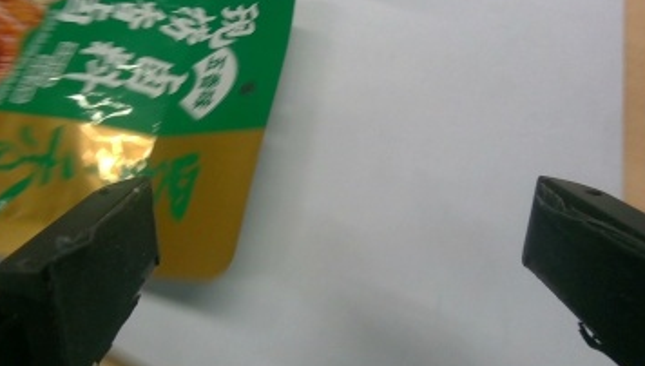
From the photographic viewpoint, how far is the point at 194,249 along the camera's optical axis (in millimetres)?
135

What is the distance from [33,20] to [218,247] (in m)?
0.163

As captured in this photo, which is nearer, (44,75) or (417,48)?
(44,75)

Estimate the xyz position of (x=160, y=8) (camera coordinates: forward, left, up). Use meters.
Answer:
(0.199, 0.085, 0.092)

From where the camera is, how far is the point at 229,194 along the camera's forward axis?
0.143 m

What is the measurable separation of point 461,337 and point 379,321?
29 mm

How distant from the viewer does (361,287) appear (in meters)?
0.151

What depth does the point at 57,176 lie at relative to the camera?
0.155m

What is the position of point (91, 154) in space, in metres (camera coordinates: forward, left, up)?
(0.160, 0.097, 0.012)

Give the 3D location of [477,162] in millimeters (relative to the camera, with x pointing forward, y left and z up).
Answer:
(182, -70, 10)

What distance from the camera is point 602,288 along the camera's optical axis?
0.073 metres

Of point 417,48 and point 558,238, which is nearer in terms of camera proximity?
point 558,238

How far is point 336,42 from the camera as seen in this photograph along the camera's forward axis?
0.216m

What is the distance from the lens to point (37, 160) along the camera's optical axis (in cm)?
15.7

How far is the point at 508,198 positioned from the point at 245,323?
120mm

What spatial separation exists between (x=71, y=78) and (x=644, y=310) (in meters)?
0.212

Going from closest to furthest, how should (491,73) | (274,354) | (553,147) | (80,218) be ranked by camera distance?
(80,218)
(274,354)
(553,147)
(491,73)

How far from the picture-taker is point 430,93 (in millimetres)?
201

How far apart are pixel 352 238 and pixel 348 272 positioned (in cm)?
1.4

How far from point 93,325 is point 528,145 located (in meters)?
0.187

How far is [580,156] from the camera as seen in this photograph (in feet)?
0.611

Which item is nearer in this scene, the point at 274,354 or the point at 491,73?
the point at 274,354

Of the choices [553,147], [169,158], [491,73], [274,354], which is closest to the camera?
[274,354]
